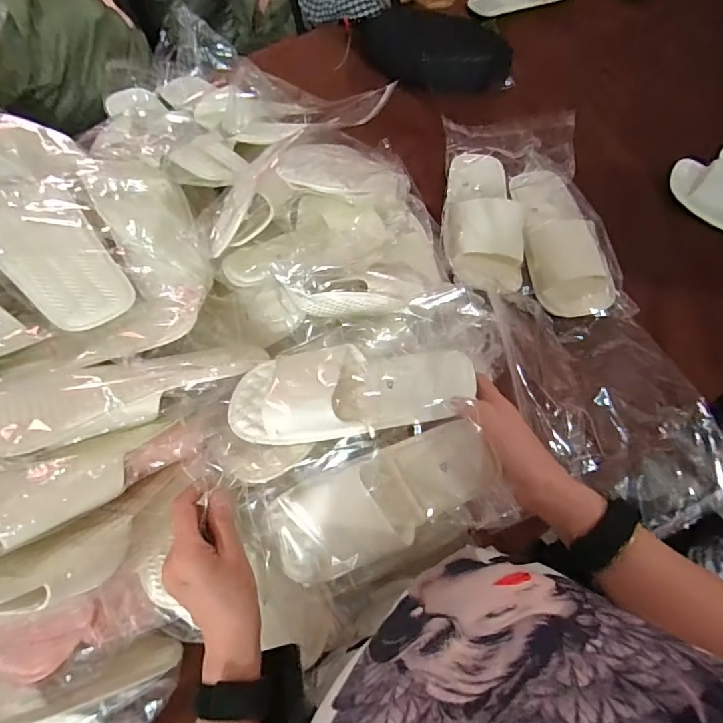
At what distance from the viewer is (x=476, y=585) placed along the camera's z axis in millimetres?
328

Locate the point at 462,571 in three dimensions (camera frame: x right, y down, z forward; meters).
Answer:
(0.082, 0.170, 0.356)

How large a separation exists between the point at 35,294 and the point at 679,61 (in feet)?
3.71

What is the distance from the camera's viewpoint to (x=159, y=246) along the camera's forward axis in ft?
1.90

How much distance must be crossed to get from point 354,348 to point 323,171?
21.2cm

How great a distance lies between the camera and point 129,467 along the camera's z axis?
0.41 m

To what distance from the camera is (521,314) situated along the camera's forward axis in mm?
581

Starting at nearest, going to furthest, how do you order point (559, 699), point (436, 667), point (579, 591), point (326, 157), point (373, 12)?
point (559, 699) < point (436, 667) < point (579, 591) < point (326, 157) < point (373, 12)

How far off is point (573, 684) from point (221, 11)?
2685mm

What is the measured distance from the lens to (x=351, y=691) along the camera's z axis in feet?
0.89

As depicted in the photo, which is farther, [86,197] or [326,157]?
[86,197]

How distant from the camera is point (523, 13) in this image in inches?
37.52

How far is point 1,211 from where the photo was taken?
21.20 inches

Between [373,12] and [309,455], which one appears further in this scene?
[373,12]

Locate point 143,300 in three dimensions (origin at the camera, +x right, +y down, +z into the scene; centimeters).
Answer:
(-25.8, -7.1, 54.3)

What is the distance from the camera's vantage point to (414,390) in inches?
16.46

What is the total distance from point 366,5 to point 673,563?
1.03 meters

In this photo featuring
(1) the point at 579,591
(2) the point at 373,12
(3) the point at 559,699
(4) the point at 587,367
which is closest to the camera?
(3) the point at 559,699

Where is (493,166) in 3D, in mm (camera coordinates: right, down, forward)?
(219, -322, 753)

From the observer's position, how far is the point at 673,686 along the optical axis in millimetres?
196

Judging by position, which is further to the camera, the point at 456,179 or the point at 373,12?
the point at 373,12

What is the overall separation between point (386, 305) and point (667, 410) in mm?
417

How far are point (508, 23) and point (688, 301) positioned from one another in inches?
28.77
